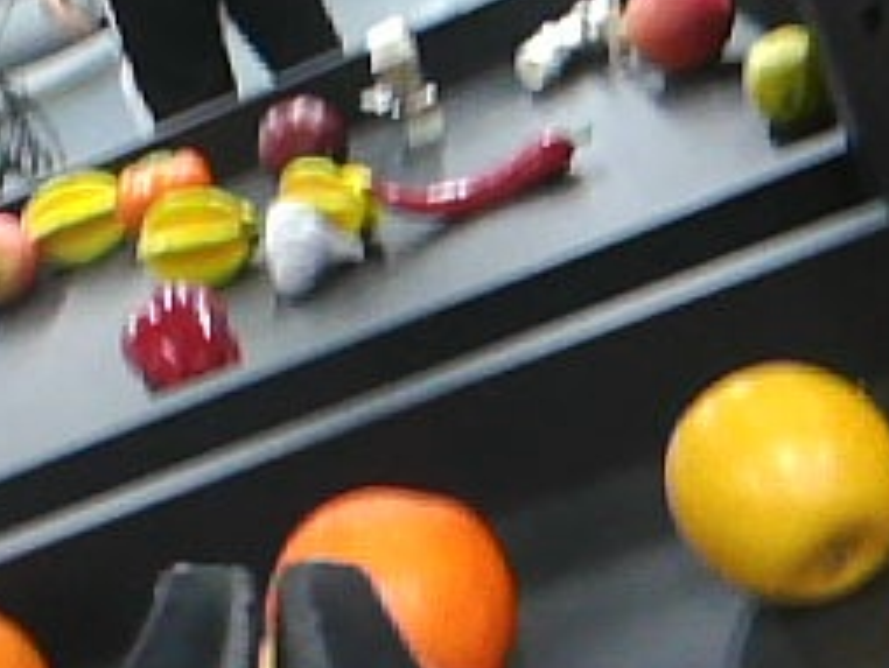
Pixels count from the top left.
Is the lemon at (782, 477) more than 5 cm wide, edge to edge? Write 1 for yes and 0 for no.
1
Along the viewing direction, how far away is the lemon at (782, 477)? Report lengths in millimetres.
608 mm
